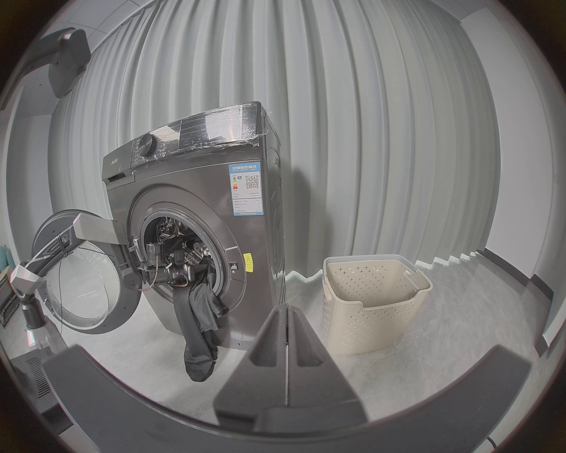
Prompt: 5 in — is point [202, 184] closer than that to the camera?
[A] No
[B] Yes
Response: [A]

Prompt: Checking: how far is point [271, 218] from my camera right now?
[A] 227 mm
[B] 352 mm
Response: [B]

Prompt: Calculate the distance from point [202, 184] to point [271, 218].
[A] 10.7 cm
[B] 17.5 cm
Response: [B]

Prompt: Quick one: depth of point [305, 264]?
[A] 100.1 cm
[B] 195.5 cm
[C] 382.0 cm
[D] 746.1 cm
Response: [A]

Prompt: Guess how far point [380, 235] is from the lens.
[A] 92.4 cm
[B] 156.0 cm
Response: [A]

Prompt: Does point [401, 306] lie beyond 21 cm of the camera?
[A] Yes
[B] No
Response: [A]

